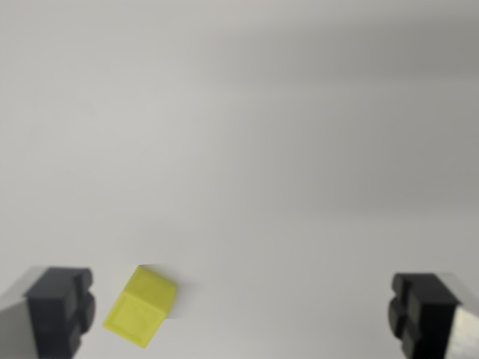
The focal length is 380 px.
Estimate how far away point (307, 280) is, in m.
0.46
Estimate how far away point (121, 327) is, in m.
0.42
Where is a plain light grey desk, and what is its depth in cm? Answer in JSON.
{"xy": [246, 149], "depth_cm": 41.7}
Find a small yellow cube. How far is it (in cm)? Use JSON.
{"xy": [141, 307], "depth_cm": 41.2}
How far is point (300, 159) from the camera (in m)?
0.42
